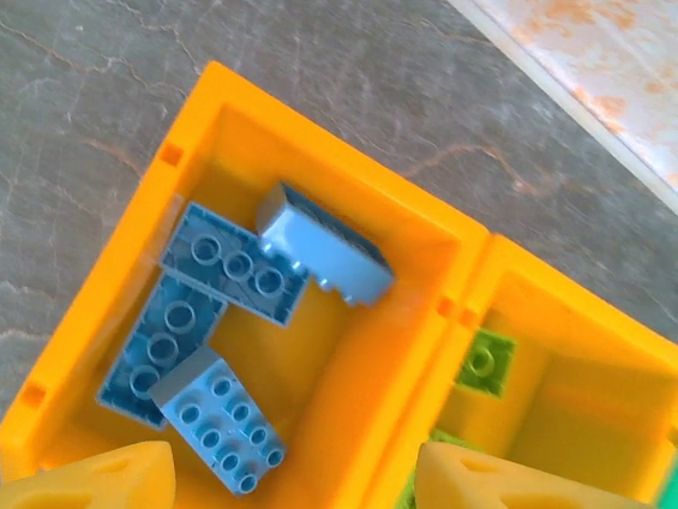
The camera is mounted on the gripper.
As a diptych made by cutting this image in two, which panel shows the light blue lego at <202, 399>, right or left?
[A] left
[B] right
[A]
Plotting raw top-origin pixel (x, y) centers on a standard y-up chart, which point sits nearer the chart's top, the light blue lego at <202, 399> or the blue brick at <215, 255>?
[A] the blue brick
[B] the light blue lego
[B]
